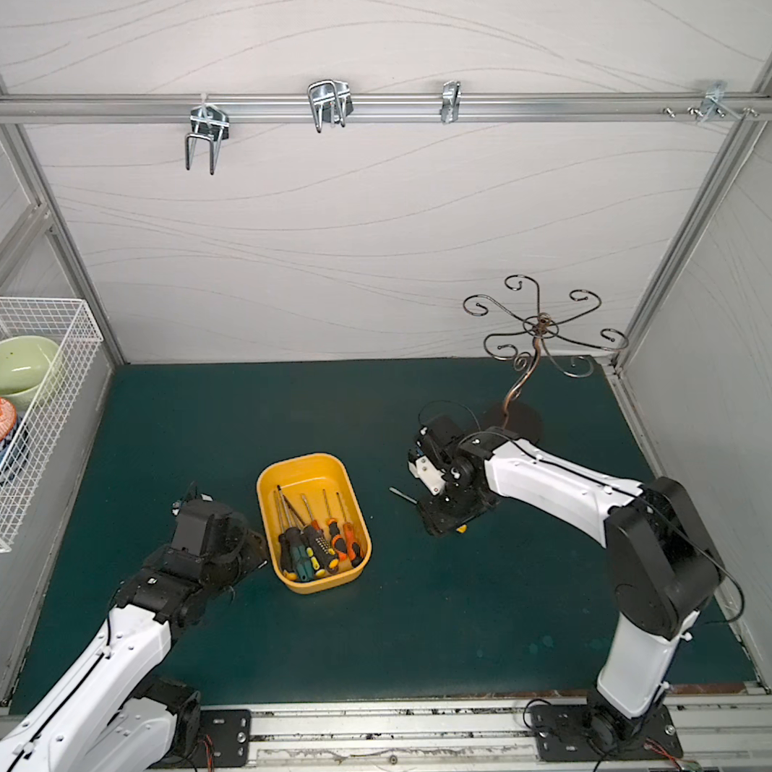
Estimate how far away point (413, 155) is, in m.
0.91
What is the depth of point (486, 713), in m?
0.79
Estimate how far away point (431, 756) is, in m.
0.74
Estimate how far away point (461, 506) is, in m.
0.78
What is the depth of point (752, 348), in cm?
87.6
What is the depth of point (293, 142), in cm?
88.5
